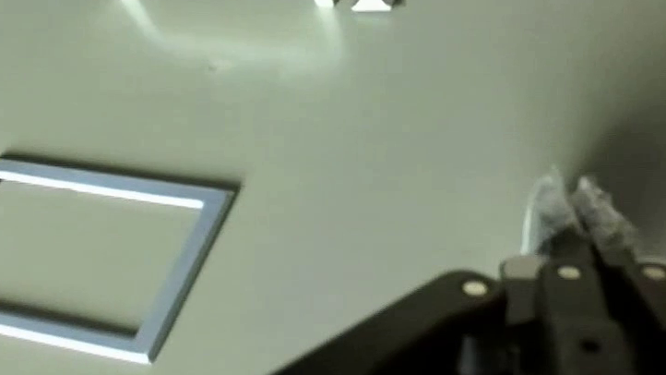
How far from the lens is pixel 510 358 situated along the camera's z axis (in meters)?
0.12

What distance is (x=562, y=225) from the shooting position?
0.15m

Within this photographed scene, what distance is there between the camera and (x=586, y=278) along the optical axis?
0.12 m

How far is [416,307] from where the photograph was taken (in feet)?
0.37

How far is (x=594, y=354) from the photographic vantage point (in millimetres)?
91

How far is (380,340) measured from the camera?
107 mm

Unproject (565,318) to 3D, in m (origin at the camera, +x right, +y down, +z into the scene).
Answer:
(0.037, 0.021, 0.104)

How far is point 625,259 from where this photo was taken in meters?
0.13

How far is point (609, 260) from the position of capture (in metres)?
0.13

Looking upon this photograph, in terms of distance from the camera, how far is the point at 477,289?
4.58 inches

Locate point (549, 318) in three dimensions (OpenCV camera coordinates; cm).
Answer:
(3.5, 2.1, 10.5)

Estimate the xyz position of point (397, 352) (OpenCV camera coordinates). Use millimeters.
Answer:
(10, 25, 103)
